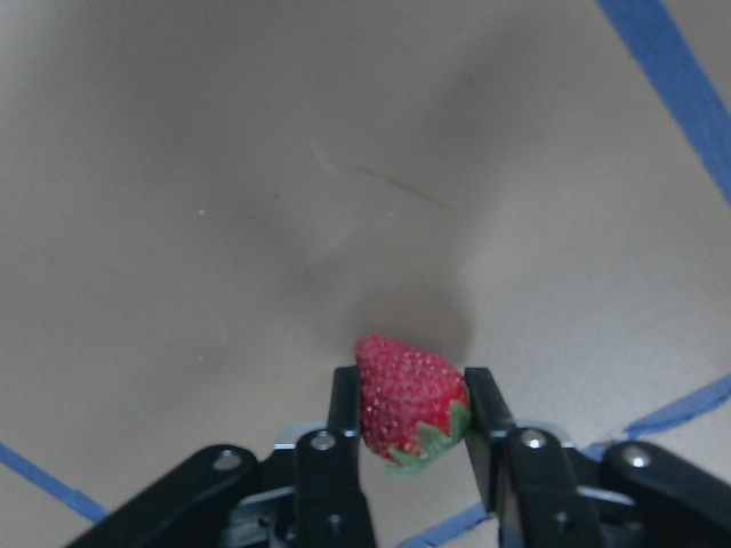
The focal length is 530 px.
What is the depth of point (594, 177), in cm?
12.7
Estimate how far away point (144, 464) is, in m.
0.187
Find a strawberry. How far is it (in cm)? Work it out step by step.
Position in the image: (415, 408)
Edges: (410, 347), (419, 471)
Size in the image = √((419 − 410)² + (471 − 347)²) = 124 px
Actual size ≈ 3.2 cm
Depth = focal length × actual size / size in the image = 530 × 3.2 / 124 = 13.7 cm
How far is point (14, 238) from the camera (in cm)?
14.6
